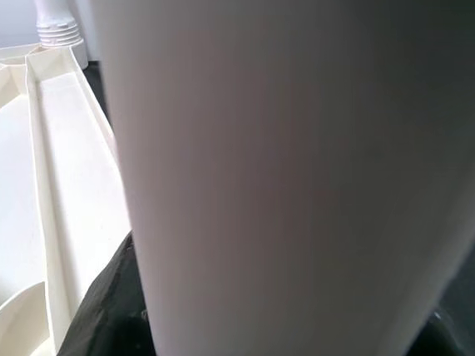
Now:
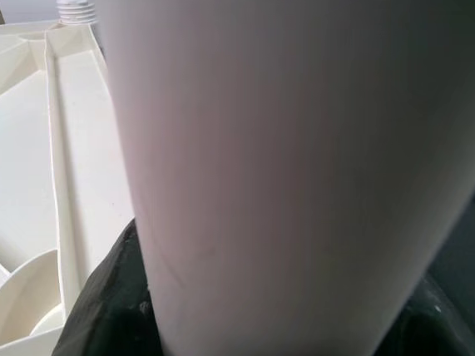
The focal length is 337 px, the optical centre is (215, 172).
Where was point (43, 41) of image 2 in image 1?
[24, 65]
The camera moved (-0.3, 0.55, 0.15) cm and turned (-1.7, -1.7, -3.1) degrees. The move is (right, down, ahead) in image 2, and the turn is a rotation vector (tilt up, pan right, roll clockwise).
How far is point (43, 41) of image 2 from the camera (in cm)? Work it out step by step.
Match in image 1: (24, 65)
Lens distortion: small
Without the rotation = (24, 65) rotated by (1.7, 1.7, 3.1) degrees = (41, 46)
Parallax in y = 46 − 41 = 5 px, too small to triangulate
Depth by eye ≈ 42.6 cm
